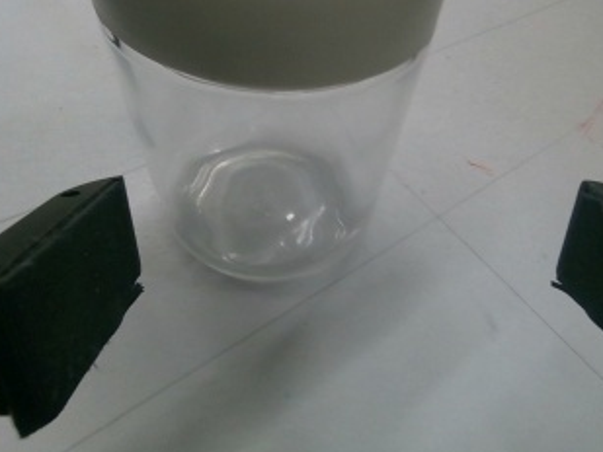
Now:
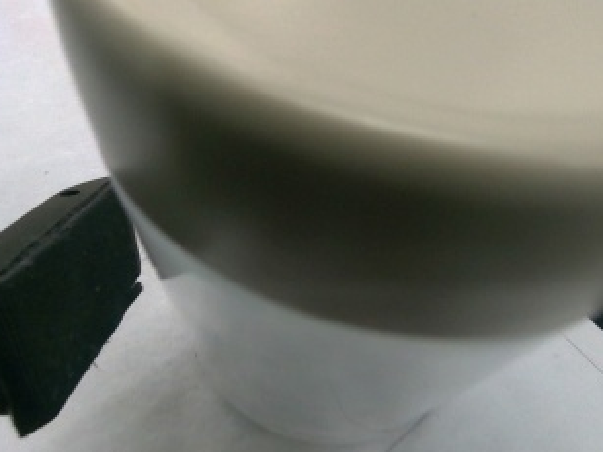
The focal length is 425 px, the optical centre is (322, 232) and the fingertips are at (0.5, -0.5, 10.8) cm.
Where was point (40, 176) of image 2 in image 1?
[54, 111]
